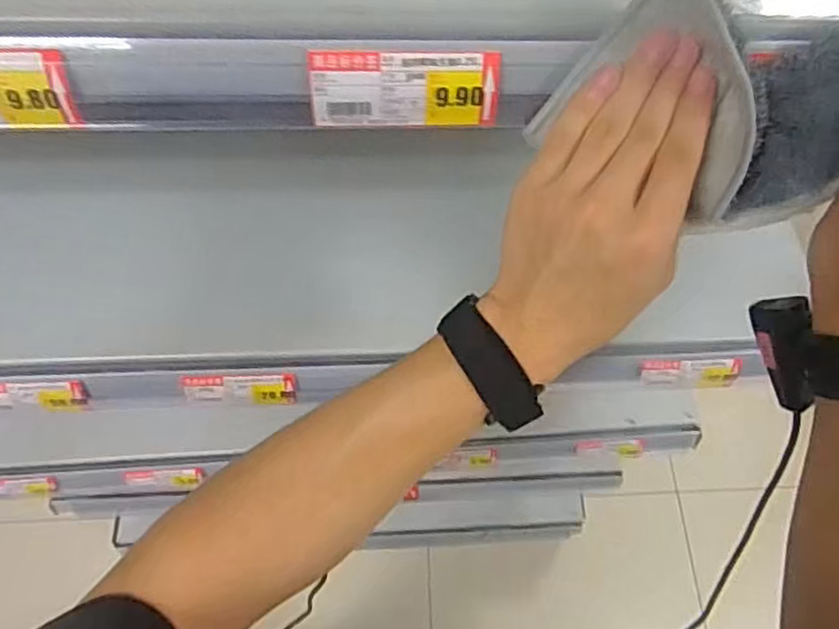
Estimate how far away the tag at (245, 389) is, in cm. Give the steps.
Edge pixels: (180, 389), (297, 389)
Real size ≈ 9.6 cm
Size in the image = 297 - 180 = 117 px
Focal length ≈ 650 px
Depth = focal length × real size / size in the image = 650 × 9.6 / 117 = 53.3 cm
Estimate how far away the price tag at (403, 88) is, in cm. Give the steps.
Edge pixels: (309, 88), (499, 88)
Real size ≈ 9.2 cm
Size in the image = 499 - 309 = 190 px
Depth = focal length × real size / size in the image = 650 × 9.2 / 190 = 31.5 cm
